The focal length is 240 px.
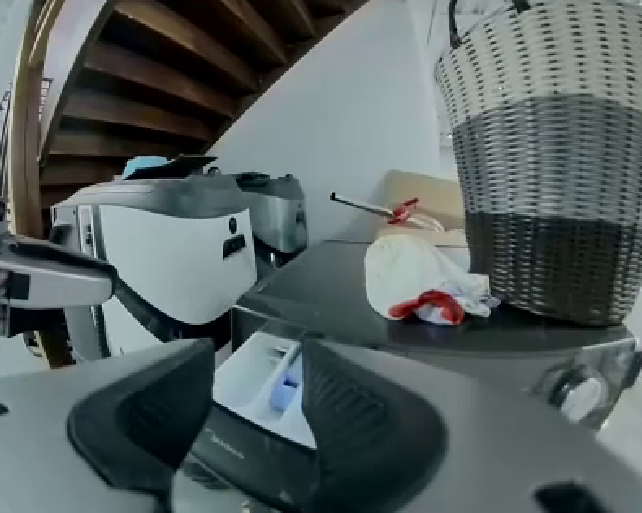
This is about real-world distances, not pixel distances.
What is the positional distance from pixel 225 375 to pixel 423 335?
0.245m

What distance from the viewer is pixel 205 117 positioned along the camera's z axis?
1.549 metres

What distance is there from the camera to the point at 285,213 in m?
1.275

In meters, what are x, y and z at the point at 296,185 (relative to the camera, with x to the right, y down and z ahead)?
(-0.132, -0.411, 1.386)

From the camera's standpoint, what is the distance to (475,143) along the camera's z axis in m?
0.358

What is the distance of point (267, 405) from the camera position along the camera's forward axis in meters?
0.254

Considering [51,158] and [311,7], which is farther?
[311,7]

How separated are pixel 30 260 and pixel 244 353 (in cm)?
28.1

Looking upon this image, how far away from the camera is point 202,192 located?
59.0 centimetres

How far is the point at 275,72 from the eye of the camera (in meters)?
1.452

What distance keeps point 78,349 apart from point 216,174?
2.744ft

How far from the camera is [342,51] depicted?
1.371 meters

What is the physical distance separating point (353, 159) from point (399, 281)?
140.2cm

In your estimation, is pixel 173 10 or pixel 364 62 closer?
pixel 173 10

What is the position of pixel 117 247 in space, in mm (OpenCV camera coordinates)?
(-499, -8, 472)

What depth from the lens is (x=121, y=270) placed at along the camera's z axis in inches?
19.09

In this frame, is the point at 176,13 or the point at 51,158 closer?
the point at 176,13

